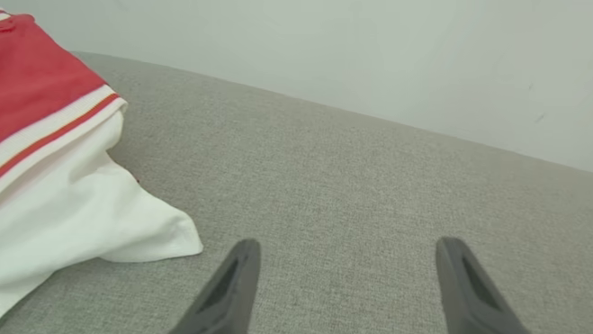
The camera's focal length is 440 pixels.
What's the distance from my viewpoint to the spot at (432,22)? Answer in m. 0.565 metres.
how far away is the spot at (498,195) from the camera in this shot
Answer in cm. 33.2 centimetres.
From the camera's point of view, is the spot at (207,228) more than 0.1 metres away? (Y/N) Y.
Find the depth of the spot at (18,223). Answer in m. 0.194 metres.
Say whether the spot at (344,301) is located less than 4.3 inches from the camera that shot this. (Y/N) N.
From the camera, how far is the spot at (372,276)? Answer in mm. 232 millimetres.
